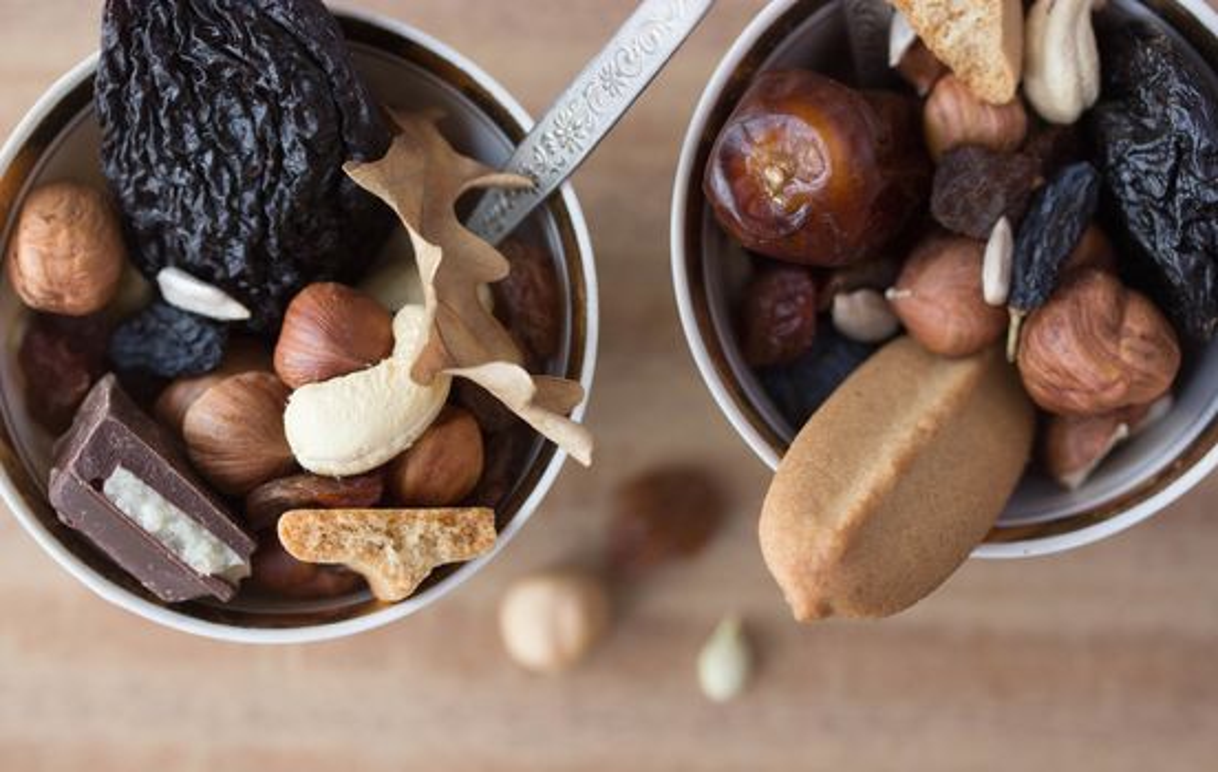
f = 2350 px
- Let's figure out how wide the chocolate piece is. (in millimetres) Answer in a sentence.
- Measured across, the chocolate piece comes to 12 mm.
- Give me the direct distance from the brown date located at (817, 168) to the chocolate piece located at (144, 501). (in millimetres) Answer in a sentence.
- The Euclidean distance from the brown date located at (817, 168) to the chocolate piece located at (144, 501) measures 76 mm.
- What's the actual width across the hazelnut located at (1097, 347) (millimetres)? Answer in a sentence.
- Width-wise, the hazelnut located at (1097, 347) comes in at 15 mm.
- gripper aperture needed for the brown date located at (817, 168) (millimetres)? Answer in a sentence.
- The span of the brown date located at (817, 168) from edge to edge is 19 mm.
